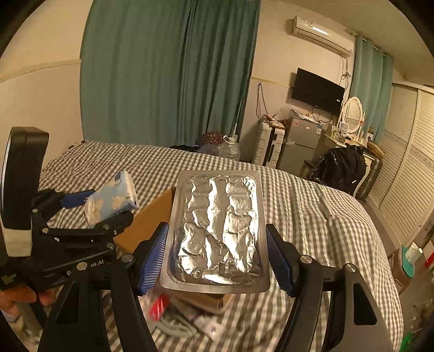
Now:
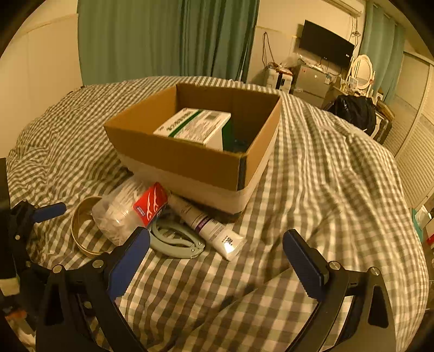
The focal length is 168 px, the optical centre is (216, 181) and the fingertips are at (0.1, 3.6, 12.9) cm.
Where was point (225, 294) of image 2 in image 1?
out of view
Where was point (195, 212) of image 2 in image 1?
[190, 310]
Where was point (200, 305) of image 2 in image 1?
out of view
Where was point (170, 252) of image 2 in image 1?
[172, 333]
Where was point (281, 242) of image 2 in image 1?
[250, 330]
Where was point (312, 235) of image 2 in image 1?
[273, 326]
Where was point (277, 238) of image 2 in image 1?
[247, 328]
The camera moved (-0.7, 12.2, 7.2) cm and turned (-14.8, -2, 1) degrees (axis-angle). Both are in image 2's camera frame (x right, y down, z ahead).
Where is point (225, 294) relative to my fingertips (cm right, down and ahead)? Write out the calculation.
Same point in image 1: out of view, so can't triangulate
Depth ≈ 14.7 cm
Right of the camera ≈ 1.0 cm
Down from the camera ≈ 11.9 cm
Offset = (right, down, depth) - fingertips = (1.0, 11.9, 14.7) - (0.1, 3.6, 12.9) = (0.9, 8.3, 1.8) cm
Between the fingers? no
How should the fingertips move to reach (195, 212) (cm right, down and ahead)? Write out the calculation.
Same point in image 1: (190, 310)
Lens distortion: too large to triangulate
Depth ≈ 20.5 cm
Right of the camera ≈ -2.7 cm
Down from the camera ≈ 3.9 cm
Offset = (right, down, depth) - fingertips = (-2.7, 3.9, 20.5) - (0.1, 3.6, 12.9) = (-2.8, 0.3, 7.6) cm
Between the fingers? no
